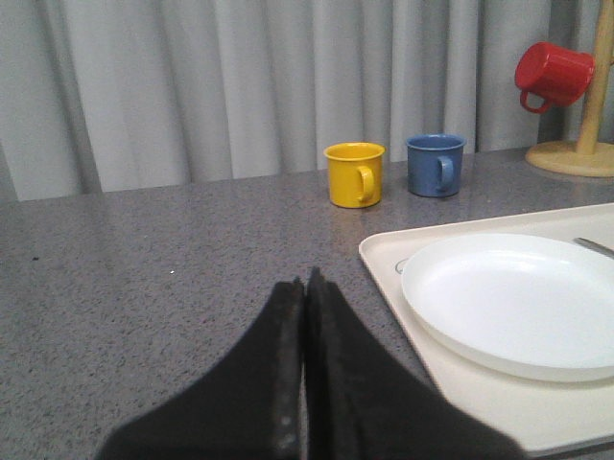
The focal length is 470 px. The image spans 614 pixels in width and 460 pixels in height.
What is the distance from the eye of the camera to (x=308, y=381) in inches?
4.06

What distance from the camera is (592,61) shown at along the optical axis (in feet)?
2.080

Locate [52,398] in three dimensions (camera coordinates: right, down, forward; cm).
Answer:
(-17.4, 12.9, 32.3)

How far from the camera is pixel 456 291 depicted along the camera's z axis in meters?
0.407

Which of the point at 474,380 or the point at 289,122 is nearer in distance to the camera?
the point at 474,380

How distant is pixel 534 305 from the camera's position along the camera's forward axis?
382 millimetres

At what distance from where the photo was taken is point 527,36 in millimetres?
756

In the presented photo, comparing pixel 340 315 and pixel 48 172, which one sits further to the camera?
pixel 48 172

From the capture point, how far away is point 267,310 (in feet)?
0.342

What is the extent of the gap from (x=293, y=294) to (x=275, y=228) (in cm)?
45.3

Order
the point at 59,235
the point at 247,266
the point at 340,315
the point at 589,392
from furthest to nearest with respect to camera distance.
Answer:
the point at 59,235
the point at 247,266
the point at 589,392
the point at 340,315

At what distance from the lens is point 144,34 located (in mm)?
660

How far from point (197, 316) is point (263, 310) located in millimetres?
315

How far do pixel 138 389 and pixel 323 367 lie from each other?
0.284 meters

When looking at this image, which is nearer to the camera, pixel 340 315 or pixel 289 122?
pixel 340 315

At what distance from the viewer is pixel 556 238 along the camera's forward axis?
495mm

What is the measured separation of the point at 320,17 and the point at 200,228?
35.9 centimetres

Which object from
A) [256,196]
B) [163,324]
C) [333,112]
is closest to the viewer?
[163,324]

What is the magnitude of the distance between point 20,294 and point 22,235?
16.6cm

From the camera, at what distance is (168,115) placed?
705mm

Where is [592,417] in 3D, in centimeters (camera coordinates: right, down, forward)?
(16.7, 12.3, 27.8)

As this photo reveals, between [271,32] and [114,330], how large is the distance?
49.0cm

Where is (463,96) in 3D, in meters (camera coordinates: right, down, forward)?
(0.252, -0.182, 0.763)
